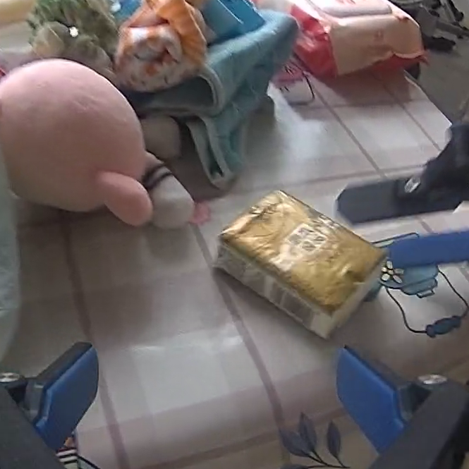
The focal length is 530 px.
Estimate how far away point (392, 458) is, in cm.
7.1
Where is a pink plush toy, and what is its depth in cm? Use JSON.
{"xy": [72, 141], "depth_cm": 23.0}
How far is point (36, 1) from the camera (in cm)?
30.3
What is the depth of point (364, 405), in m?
0.112
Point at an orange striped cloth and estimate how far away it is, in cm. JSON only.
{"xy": [163, 39], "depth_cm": 28.5}
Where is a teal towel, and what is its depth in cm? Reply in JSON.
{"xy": [234, 81], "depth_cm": 32.4}
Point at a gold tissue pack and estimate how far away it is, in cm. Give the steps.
Location: (297, 252)
Endpoints: (237, 217), (362, 302)
Size in pixels = √((362 − 237)² + (302 − 217)²) = 151 px
Real size ≈ 7.3 cm
Depth = focal length × real size ÷ size in pixels = 530 × 7.3 ÷ 151 = 25.6 cm
